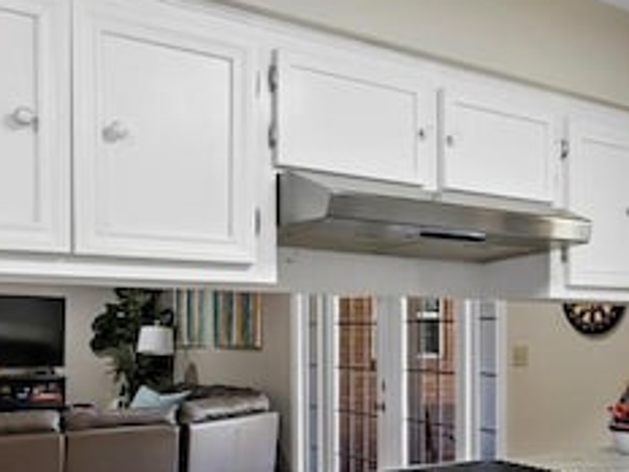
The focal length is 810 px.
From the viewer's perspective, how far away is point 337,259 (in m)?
2.50

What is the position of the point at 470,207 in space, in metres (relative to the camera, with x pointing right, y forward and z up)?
(0.41, 2.08, 0.07)

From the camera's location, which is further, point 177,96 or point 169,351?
point 169,351

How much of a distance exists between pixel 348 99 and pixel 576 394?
6.40 feet

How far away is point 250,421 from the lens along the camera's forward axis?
3467mm

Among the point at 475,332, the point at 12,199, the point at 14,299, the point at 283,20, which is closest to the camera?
the point at 12,199

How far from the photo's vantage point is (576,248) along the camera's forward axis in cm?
252

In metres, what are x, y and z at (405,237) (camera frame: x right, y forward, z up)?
(0.26, 2.20, -0.01)

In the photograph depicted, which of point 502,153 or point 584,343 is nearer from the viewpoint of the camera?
point 502,153

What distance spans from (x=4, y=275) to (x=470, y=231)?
1100mm

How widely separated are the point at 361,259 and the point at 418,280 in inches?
9.2

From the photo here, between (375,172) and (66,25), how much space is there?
2.66ft

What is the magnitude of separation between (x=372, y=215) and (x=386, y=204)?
5 cm

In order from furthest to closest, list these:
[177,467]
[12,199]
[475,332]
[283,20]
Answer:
[177,467] → [475,332] → [283,20] → [12,199]

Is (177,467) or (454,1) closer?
(454,1)

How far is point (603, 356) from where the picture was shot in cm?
341

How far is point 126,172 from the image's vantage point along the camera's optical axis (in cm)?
191

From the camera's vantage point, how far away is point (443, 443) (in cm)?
330

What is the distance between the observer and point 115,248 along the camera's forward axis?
1.87 meters

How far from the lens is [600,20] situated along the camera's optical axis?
104 inches

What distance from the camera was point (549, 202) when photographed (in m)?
2.49

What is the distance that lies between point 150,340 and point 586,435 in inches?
84.0

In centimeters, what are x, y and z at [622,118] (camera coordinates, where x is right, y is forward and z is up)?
(106, 271, 41)
